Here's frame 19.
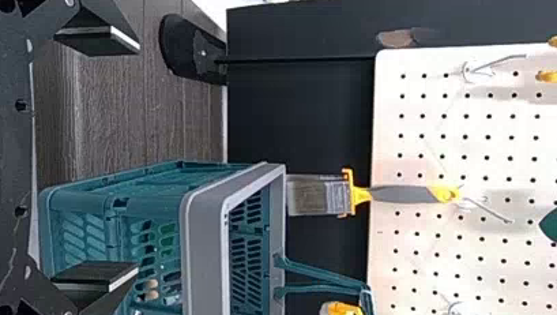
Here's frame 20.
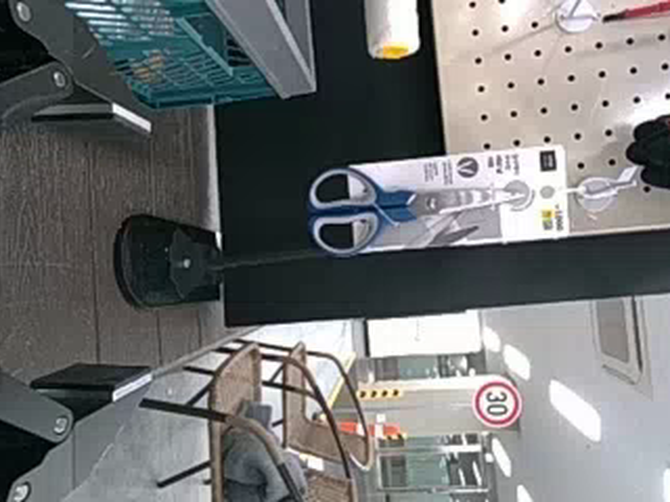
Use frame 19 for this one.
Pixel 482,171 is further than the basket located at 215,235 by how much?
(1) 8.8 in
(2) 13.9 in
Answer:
(1)
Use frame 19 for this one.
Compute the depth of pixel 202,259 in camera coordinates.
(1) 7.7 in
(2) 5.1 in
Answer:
(1)
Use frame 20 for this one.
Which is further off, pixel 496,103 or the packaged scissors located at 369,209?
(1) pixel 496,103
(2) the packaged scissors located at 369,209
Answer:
(1)
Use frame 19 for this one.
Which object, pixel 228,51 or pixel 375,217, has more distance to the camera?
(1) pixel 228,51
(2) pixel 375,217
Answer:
(1)
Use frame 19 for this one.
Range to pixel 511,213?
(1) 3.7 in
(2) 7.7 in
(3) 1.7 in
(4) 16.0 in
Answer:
(4)
